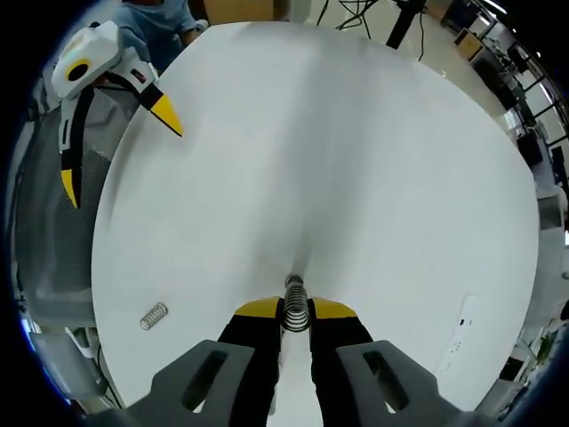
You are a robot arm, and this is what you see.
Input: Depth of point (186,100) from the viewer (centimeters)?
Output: 19.3
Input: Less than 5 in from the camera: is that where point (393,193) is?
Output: no
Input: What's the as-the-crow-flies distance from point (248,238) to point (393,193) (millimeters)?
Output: 158
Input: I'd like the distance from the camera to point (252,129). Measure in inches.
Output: 7.4
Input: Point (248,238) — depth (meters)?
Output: 0.172
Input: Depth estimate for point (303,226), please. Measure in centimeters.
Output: 17.5
